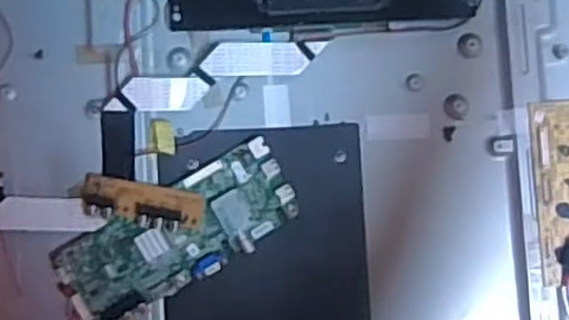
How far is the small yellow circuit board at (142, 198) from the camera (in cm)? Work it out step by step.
Edges: (78, 191), (204, 213)
Actual size ≈ 11.4 cm
Size in the image = √((204 - 78)² + (213 - 191)²) = 128 px
Focal length ≈ 780 px
Depth = focal length × actual size / size in the image = 780 × 11.4 / 128 = 69.5 cm
